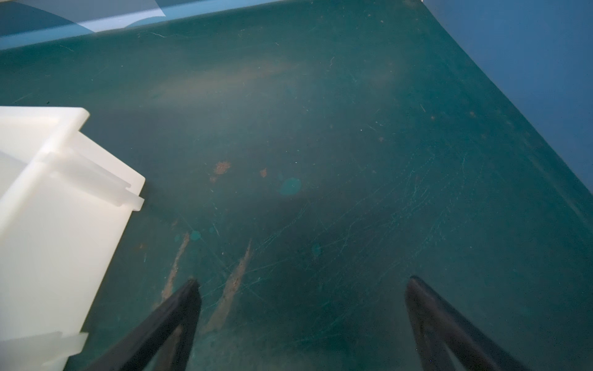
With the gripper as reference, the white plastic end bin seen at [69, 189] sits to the left.
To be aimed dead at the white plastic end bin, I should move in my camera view up.
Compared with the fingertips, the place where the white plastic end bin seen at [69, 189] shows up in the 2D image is higher.
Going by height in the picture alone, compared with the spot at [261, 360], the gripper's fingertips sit higher.
